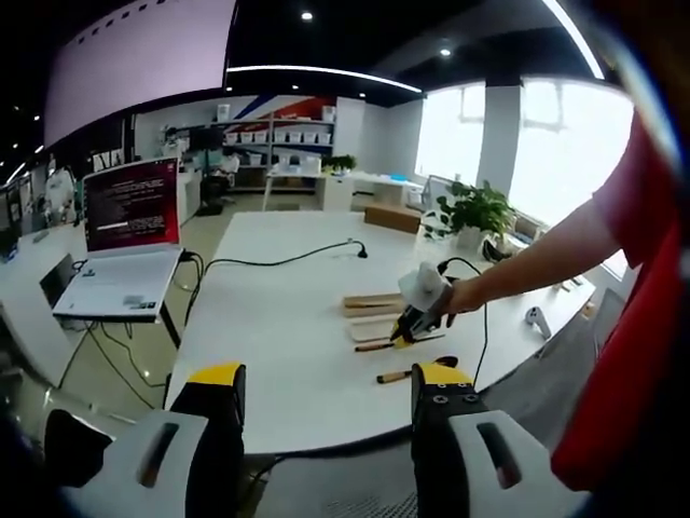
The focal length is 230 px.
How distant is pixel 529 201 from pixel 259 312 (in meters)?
3.015

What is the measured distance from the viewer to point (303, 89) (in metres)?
4.620

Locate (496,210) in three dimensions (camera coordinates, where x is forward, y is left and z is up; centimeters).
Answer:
(91.5, -78.6, 25.6)

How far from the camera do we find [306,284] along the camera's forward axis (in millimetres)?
639

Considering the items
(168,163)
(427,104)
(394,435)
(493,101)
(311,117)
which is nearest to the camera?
(394,435)

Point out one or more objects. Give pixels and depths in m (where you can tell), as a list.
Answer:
- black cable (280, 260)
- case (372, 304): 0.568 m
- utensil (401, 375): 0.385 m
- potted plant (474, 205): 0.964 m
- laptop (129, 221)

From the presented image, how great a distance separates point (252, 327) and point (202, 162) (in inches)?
161.67

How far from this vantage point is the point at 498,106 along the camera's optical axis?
2.031 metres

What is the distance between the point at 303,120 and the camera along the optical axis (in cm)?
476.6

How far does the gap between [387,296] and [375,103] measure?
624.0 centimetres

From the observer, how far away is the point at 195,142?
3016 millimetres

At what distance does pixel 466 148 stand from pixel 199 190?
475.4 centimetres

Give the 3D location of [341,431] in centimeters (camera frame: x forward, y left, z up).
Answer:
(28.4, -0.4, -26.1)

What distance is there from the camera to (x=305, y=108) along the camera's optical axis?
16.046ft

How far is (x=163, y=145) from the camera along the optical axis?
3854 millimetres

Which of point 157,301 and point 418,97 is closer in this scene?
point 157,301

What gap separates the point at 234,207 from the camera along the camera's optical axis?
3993 mm

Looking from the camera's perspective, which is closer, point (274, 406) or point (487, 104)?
point (274, 406)
